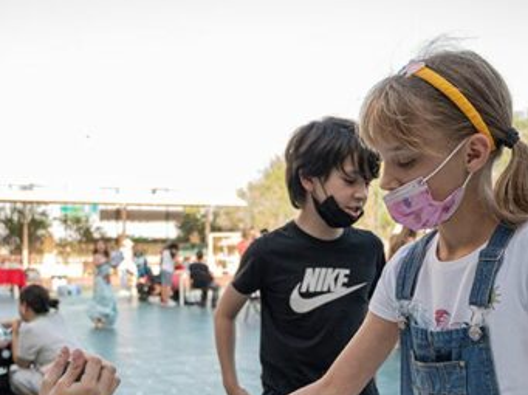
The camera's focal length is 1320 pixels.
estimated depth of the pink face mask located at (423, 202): 5.3 ft.
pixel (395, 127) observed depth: 5.2 ft.
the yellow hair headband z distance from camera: 5.1 ft.
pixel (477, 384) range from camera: 5.2 ft.
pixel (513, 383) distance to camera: 5.1 ft.
